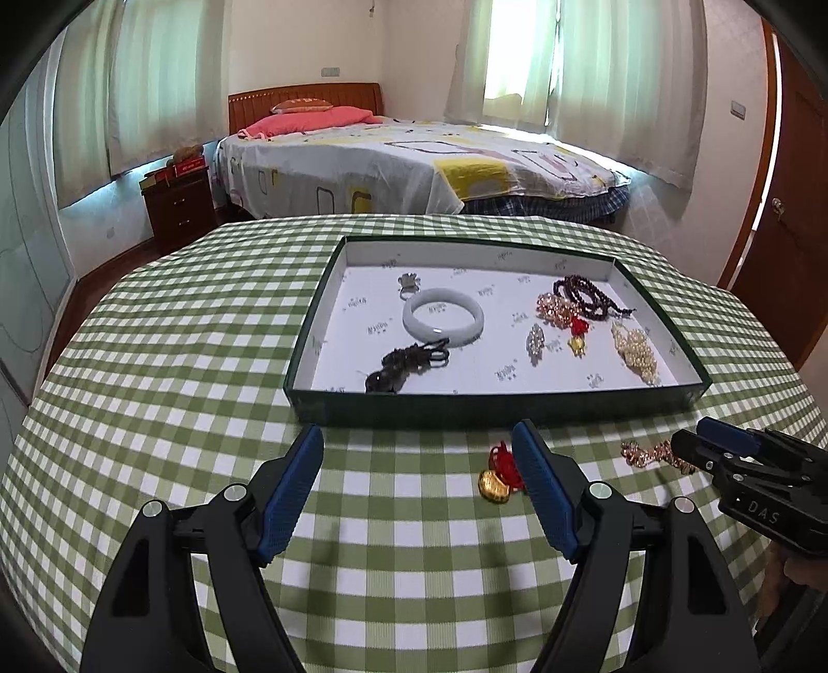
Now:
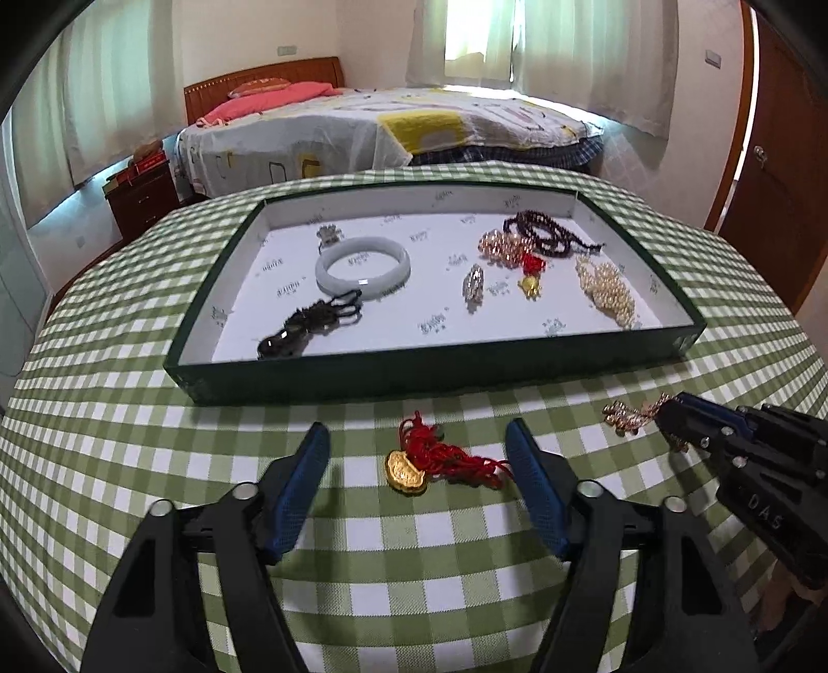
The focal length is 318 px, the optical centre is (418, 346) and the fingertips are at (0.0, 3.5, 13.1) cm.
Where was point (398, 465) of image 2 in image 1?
[489, 480]
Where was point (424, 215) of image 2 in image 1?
[487, 271]
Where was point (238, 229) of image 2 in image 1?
[322, 262]
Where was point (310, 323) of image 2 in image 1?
[407, 363]
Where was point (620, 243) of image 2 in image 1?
[647, 308]
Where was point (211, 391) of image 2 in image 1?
[326, 414]
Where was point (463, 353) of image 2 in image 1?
[532, 400]
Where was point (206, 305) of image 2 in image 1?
[309, 334]
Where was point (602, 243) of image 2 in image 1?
[633, 308]
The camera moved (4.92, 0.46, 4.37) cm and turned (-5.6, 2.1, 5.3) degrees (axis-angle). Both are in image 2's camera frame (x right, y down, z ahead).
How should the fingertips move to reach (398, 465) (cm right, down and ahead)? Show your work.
In image 1: (489, 480)
Lens distortion: too large to triangulate
Depth: about 12.9 cm
Right of the camera: about -0.9 cm
Down from the camera: about 5.1 cm
From the fingertips = (right, down, depth) - fingertips = (-0.9, 5.1, 12.9) - (0.0, 3.5, 13.1) = (-0.9, 1.6, -0.2) cm
Between the fingers? maybe
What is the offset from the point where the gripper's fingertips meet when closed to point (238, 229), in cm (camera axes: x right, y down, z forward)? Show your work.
In image 1: (322, 262)
Lens distortion: too large to triangulate
Depth: about 21.8 cm
Right of the camera: about -14.8 cm
Down from the camera: about -9.7 cm
From the fingertips = (right, down, depth) - fingertips = (-14.8, -9.7, 21.8) - (0.0, 3.5, 13.1) = (-14.8, -13.2, 8.7) cm
Between the fingers? no
